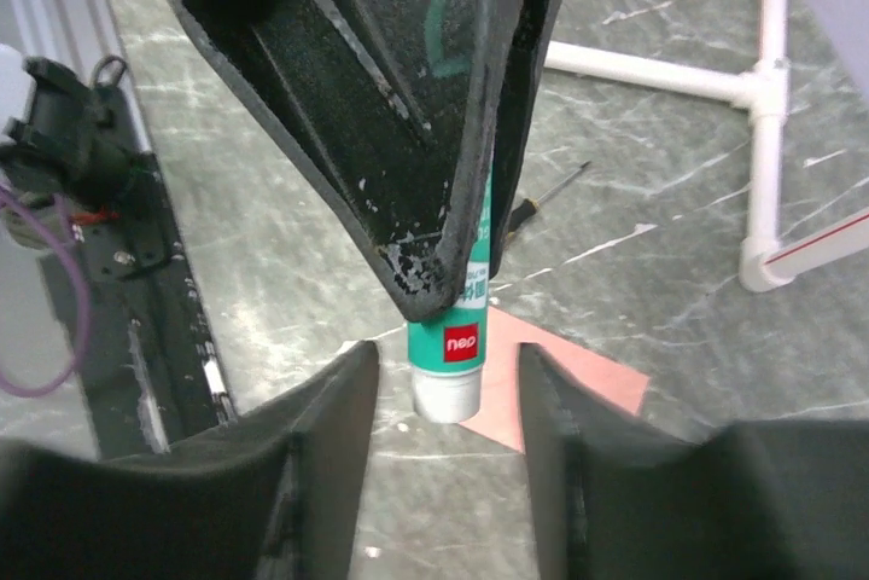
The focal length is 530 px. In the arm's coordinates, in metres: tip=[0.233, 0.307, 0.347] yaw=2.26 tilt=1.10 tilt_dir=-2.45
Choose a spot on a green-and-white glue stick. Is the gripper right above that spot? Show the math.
Green-and-white glue stick: pixel (449, 351)
Going straight down, the gripper lands at: (449, 353)
Offset right in the image: about 0.002 m
Offset up in the image: about -0.003 m
Image right, in the arm's axes = (cos(yaw), sin(yaw)) = (cos(2.26), sin(2.26)) = (-0.636, 0.772)
Image up, in the arm's axes = (-sin(yaw), cos(yaw)) = (-0.772, -0.636)
Move = offset right * image right + offset up * image up = 0.002 * (-0.636, 0.772) + (-0.003) * (-0.772, -0.636) = (0.001, 0.003) m
New position = tip + move = (0.233, 0.307) + (0.001, 0.003) = (0.234, 0.310) m
Distance to move = sqrt(0.001^2 + 0.003^2) = 0.003 m
Lined up (within 0.02 m)? 0.003 < 0.02, so yes
